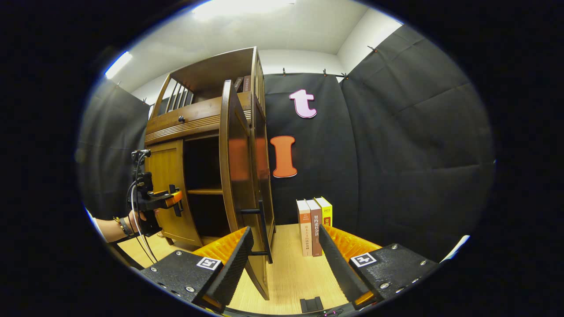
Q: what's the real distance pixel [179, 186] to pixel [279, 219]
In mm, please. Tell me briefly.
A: Measured point to point, pixel [179, 186] and pixel [279, 219] are 751 mm apart.
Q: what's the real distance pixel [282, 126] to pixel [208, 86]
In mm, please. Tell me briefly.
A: Measured point to point, pixel [282, 126] and pixel [208, 86] are 692 mm apart.
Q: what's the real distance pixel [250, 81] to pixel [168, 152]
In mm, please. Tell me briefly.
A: Measured point to point, pixel [250, 81] and pixel [168, 152] are 613 mm apart.
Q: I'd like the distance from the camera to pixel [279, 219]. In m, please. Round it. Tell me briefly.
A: The range from the camera to pixel [279, 219] is 0.96 m.
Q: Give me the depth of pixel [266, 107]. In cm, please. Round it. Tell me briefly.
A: Pixel [266, 107] sits 103 cm from the camera.
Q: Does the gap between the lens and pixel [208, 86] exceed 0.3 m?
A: Yep
